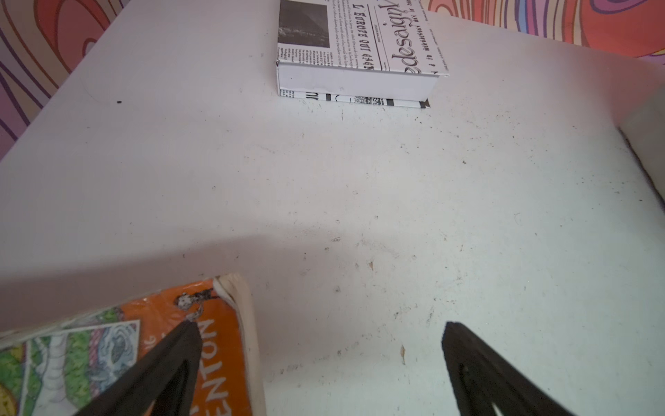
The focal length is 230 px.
**Question:** Quick check: how far is the newspaper-print box seen at column 356, row 54 from the orange book seen at column 125, row 353? Roughly is fine. Don't use digits.
**Answer:** Twenty-seven centimetres.

**Question:** Quick check: how far is the spot at pixel column 311, row 363 from the spot at pixel column 464, row 97? Roughly is fine. Don't use digits.
**Answer:** Thirty-three centimetres.

**Question:** Quick check: how far is the spot at pixel column 447, row 80 from the spot at pixel column 414, row 363? Roughly is fine. Don't use digits.
**Answer:** Thirty-two centimetres.

